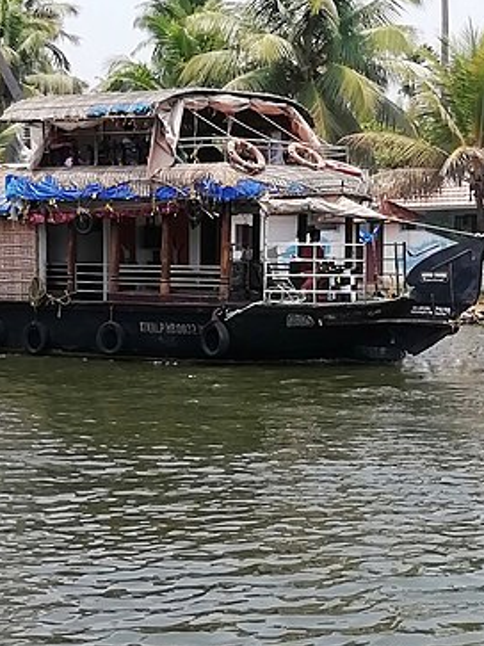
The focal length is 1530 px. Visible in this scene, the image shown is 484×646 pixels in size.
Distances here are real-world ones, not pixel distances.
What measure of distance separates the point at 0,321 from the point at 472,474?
14006 millimetres

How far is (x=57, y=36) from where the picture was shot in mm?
45726

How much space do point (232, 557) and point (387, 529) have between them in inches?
62.8

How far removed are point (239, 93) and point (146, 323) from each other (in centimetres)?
427

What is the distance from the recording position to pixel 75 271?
2688cm

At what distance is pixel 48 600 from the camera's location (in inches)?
393

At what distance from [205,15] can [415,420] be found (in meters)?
20.8

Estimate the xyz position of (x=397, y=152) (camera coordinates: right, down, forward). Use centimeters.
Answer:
(372, -409, 3669)

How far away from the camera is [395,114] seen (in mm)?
37363

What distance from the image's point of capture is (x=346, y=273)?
24993 millimetres

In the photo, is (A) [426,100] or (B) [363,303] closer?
(B) [363,303]

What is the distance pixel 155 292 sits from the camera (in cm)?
2623

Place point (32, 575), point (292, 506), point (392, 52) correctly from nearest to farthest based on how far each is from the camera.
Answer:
point (32, 575), point (292, 506), point (392, 52)

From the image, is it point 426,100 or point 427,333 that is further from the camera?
point 426,100

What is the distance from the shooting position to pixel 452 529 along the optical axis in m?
12.2

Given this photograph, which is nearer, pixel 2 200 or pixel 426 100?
pixel 2 200

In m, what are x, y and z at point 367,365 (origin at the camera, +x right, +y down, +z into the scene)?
(2.01, 0.69, 24.52)

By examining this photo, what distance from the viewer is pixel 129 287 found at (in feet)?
87.8

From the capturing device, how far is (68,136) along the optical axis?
1065 inches

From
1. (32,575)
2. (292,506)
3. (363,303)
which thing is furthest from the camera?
(363,303)

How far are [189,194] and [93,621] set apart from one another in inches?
599

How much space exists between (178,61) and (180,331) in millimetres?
15635

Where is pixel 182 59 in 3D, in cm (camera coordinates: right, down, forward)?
(-151, -667, 3883)
